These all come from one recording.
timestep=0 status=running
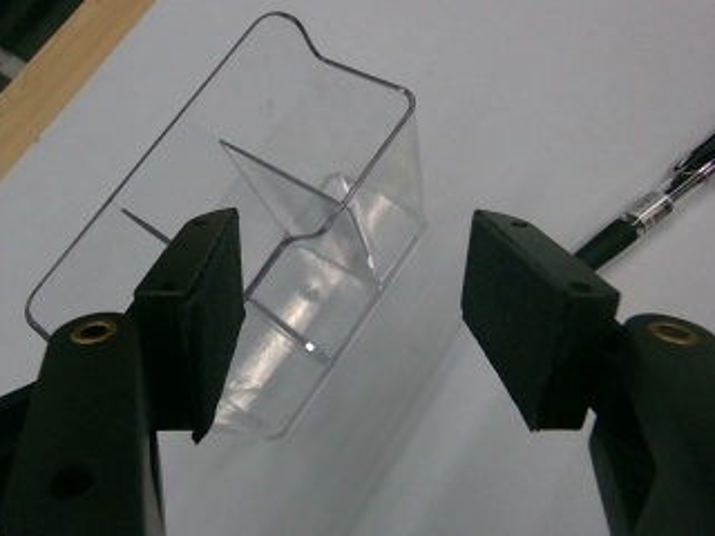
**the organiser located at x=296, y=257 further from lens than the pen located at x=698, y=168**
no

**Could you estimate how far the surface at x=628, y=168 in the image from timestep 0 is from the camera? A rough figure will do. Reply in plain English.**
Depth: 23 centimeters.

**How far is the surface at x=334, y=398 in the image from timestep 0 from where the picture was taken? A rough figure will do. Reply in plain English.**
21 centimeters or so.

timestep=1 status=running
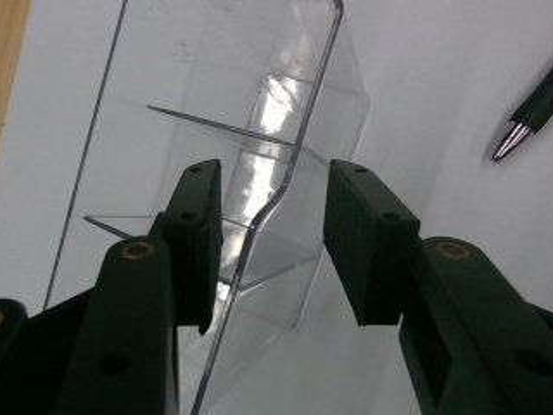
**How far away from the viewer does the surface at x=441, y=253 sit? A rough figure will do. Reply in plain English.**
8 centimeters, roughly.

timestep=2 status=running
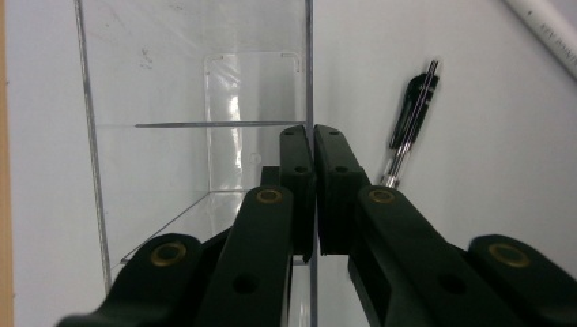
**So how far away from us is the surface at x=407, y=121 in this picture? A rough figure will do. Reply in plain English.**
The depth is 18 centimeters.

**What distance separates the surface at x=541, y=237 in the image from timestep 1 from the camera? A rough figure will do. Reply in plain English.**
16 centimeters.

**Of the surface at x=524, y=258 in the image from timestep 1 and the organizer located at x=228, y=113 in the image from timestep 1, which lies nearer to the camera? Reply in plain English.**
I'd say the surface at x=524, y=258 in the image from timestep 1.

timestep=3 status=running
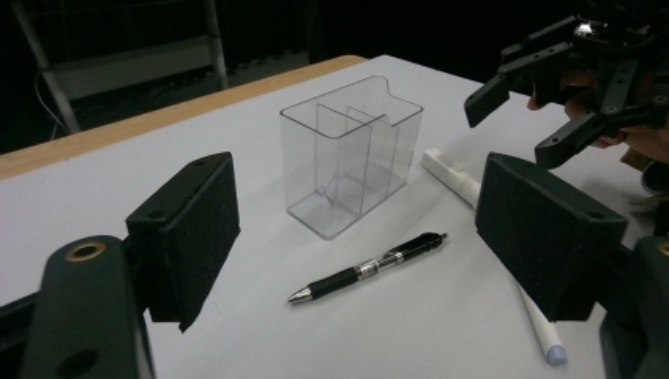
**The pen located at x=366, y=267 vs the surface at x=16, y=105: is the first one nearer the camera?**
yes

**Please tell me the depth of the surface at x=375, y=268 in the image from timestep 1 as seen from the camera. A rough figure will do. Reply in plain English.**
Around 8 centimeters.

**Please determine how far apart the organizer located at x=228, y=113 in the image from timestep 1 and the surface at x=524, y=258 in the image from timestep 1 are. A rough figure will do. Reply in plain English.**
Around 16 centimeters, point to point.

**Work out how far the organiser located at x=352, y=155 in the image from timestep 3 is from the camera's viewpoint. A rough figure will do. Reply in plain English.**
Around 26 centimeters.

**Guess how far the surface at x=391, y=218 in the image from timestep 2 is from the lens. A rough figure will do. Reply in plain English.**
7 centimeters from the camera.

